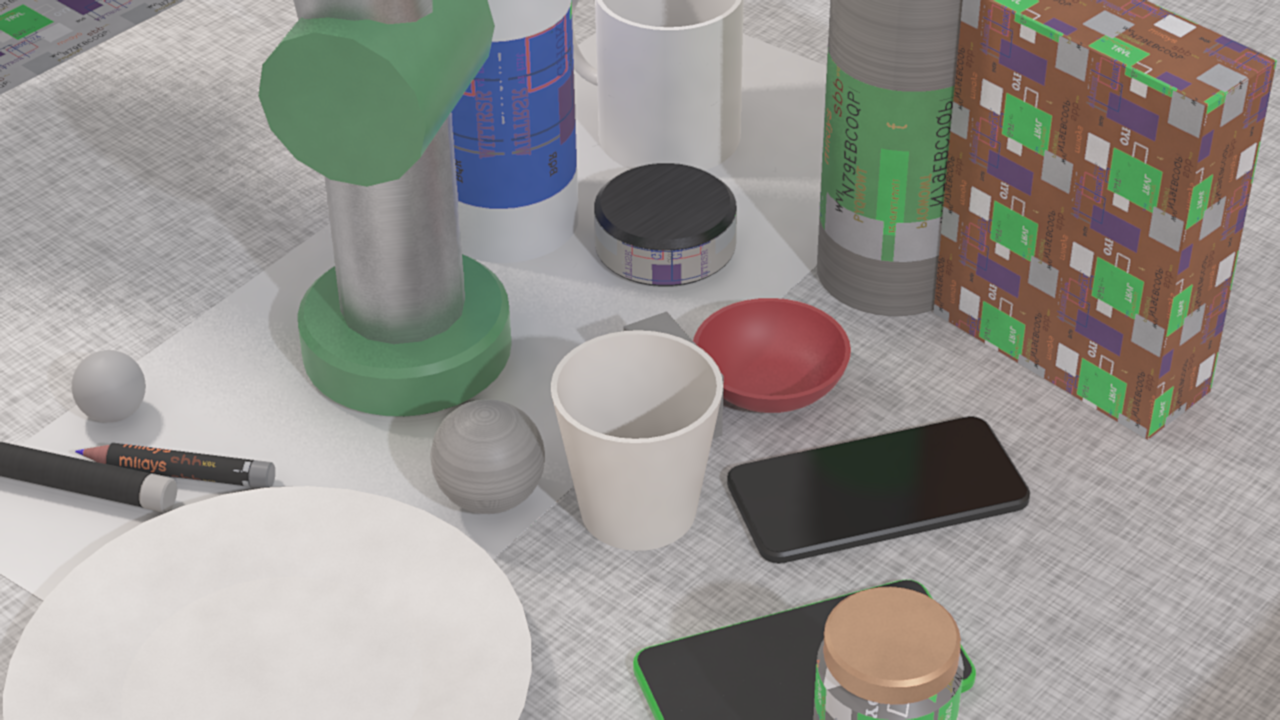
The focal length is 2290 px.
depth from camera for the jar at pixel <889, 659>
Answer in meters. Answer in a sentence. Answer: Its depth is about 0.98 metres.
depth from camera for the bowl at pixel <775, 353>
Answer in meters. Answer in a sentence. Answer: Its depth is about 1.30 metres.
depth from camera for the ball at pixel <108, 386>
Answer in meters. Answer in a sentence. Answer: Its depth is about 1.24 metres.
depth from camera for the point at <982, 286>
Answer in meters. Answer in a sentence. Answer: Its depth is about 1.29 metres.
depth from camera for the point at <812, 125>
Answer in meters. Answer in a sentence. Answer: Its depth is about 1.48 metres.
